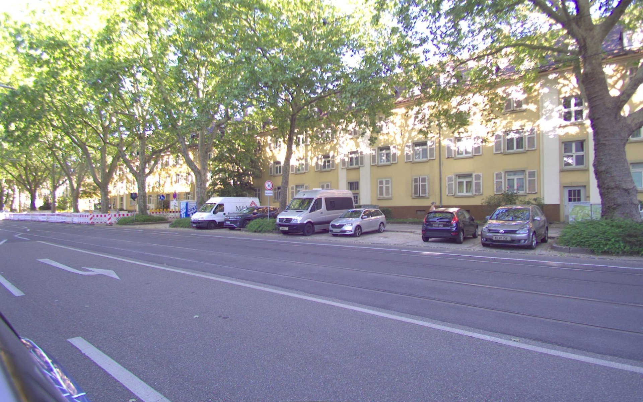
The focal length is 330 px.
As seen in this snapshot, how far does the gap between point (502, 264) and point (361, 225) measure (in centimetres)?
977

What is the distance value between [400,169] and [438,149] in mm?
3522

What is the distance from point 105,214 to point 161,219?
10960 millimetres

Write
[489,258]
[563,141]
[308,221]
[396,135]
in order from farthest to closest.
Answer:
[396,135] > [563,141] > [308,221] > [489,258]

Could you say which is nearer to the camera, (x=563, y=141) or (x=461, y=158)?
(x=563, y=141)

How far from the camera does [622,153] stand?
1153 cm

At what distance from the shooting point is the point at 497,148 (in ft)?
80.3

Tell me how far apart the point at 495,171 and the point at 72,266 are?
83.5 ft

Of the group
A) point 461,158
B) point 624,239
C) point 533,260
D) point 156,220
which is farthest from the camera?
point 156,220

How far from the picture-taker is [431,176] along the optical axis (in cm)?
2756

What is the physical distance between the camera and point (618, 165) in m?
11.5

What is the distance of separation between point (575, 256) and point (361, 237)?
934 cm

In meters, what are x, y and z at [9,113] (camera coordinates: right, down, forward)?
(-25.38, -6.98, 27.63)

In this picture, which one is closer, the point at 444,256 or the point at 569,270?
the point at 569,270

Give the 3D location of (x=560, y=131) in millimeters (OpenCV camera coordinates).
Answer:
(16132, -4381, 22076)

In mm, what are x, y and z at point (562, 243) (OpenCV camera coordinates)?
(8825, 1508, 11973)

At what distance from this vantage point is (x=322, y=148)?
114 ft

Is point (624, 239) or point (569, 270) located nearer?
point (569, 270)

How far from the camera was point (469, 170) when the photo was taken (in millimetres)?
25731

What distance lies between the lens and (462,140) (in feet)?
87.3

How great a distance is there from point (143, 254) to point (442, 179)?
22.8 m

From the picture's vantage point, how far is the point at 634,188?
11286 mm

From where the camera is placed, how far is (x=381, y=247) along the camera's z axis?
12562 mm
